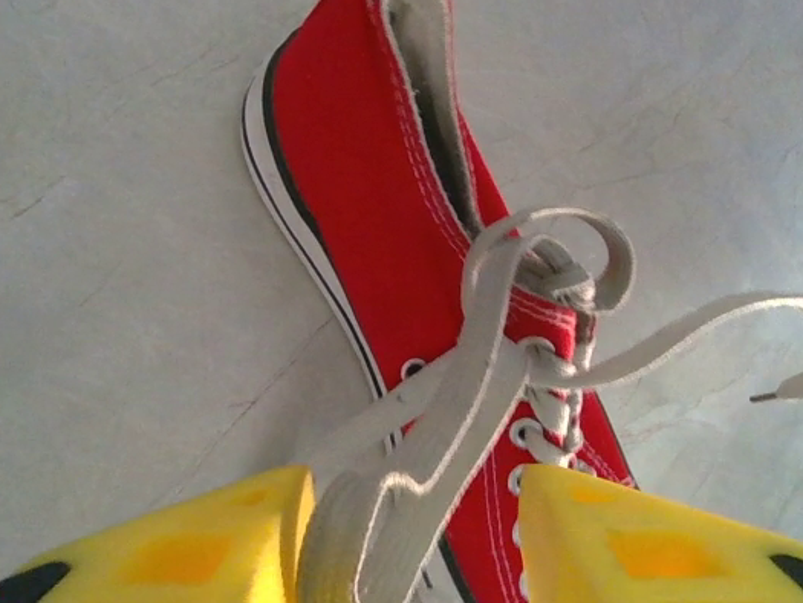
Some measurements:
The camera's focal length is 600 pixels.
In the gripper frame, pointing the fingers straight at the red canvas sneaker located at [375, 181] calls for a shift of 10 millimetres left and 26 millimetres up.
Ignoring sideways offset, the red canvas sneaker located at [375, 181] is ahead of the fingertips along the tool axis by 80 millimetres.
